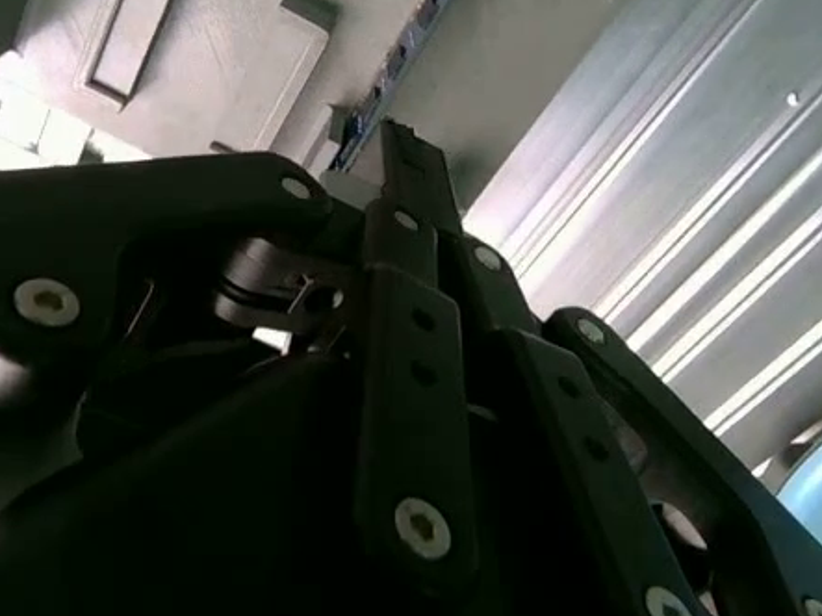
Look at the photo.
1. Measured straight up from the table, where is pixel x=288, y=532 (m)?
It's 0.186 meters up.
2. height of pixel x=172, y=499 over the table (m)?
Its height is 0.186 meters.
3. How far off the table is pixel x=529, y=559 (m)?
It's 0.181 meters up.
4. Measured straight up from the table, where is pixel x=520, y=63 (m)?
It's 0.000 meters up.
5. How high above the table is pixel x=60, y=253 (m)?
Its height is 0.161 meters.
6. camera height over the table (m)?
It's 0.229 meters up.
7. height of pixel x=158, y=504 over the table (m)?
Its height is 0.187 meters.
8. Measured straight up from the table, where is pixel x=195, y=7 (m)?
Its height is 0.000 meters.
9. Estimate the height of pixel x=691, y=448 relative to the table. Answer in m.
It's 0.155 meters up.
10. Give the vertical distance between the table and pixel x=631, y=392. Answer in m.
Its height is 0.145 meters.
